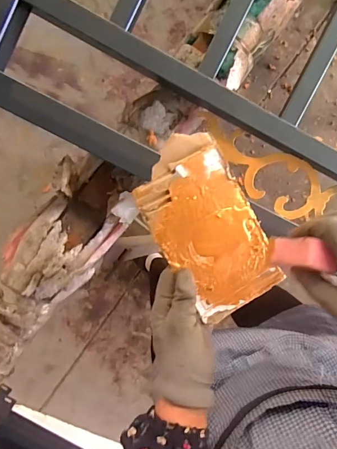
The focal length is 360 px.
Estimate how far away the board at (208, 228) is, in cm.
39.2
